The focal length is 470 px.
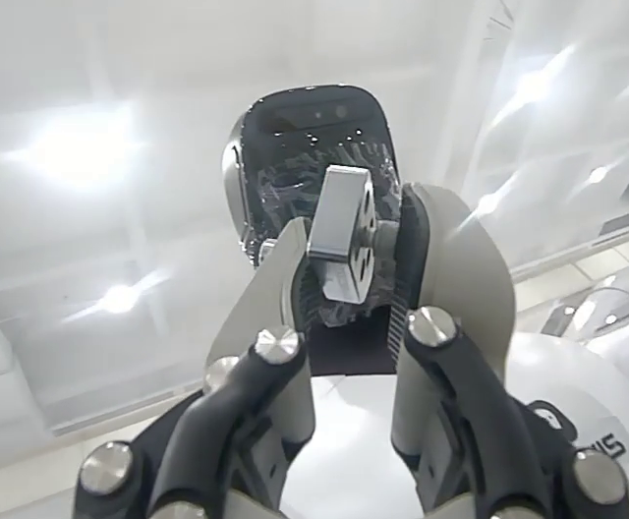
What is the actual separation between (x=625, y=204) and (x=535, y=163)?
171.1 centimetres

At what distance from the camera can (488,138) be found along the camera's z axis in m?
4.116

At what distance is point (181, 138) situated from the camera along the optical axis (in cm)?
339.4

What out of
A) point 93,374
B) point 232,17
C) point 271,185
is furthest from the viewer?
point 93,374

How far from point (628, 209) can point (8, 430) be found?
273.69 inches

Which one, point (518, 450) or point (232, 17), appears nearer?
point (518, 450)

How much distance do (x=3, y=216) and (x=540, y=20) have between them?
14.275ft

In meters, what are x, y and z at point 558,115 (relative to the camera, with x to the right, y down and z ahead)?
(2.314, -1.348, 4.141)

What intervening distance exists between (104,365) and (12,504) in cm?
130.4

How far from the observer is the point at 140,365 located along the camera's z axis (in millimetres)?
4590

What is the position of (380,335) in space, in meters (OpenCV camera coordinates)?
(0.058, 0.058, 0.380)

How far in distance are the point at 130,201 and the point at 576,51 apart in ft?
12.666

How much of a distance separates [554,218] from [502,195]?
3.032 feet

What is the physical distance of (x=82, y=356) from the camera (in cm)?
433.0

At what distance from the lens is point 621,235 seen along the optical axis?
547.1cm

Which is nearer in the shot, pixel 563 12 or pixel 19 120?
pixel 19 120

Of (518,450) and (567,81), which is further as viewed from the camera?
(567,81)

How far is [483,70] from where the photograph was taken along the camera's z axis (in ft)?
11.975

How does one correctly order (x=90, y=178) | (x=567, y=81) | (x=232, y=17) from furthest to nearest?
(x=567, y=81), (x=90, y=178), (x=232, y=17)

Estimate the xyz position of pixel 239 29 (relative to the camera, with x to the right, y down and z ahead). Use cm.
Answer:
(-46.8, -154.2, 303.7)

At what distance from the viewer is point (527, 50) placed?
3.629 meters

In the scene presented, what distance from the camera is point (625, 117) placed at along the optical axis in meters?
4.366

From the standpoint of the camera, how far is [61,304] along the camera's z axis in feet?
12.967
